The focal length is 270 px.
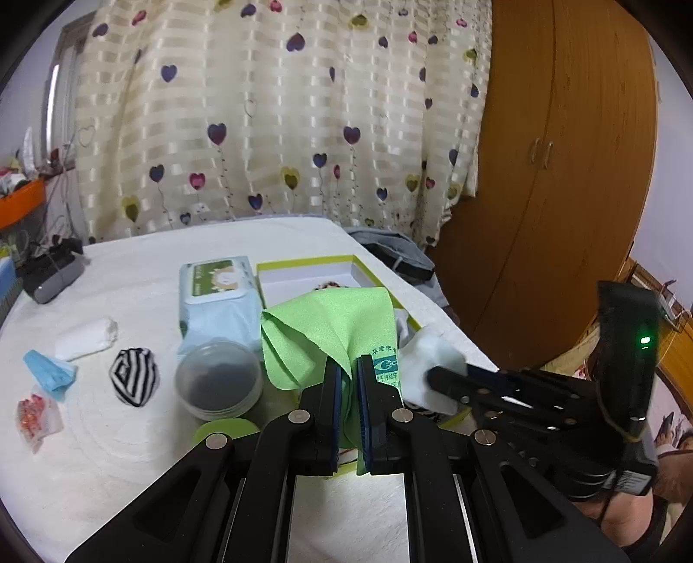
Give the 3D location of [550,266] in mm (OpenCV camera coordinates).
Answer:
(687, -95, 699)

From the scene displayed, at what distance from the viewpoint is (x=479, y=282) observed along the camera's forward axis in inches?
38.75

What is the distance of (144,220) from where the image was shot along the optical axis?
0.529 m

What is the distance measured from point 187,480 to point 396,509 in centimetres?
17.8

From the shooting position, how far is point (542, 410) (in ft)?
0.358

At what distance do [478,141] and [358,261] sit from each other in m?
0.852

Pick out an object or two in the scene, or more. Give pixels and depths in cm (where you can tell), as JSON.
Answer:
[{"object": "white-covered worktop", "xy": [129, 433]}, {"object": "lime-green cloth", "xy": [328, 321], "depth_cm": 13.6}]

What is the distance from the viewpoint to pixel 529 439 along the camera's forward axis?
90 millimetres

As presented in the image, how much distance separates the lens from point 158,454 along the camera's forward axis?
0.501 feet

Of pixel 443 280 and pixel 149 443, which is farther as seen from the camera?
pixel 443 280

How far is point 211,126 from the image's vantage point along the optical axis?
0.544m

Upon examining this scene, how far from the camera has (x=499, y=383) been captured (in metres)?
0.155

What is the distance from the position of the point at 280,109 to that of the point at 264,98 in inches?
2.48

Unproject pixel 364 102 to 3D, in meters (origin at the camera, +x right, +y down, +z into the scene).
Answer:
(0.058, -0.613, 0.692)

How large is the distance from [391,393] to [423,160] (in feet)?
3.328

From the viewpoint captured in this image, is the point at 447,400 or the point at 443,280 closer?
the point at 447,400

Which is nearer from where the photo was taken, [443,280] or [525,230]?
[525,230]

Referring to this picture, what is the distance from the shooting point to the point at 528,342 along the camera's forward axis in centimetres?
82.0
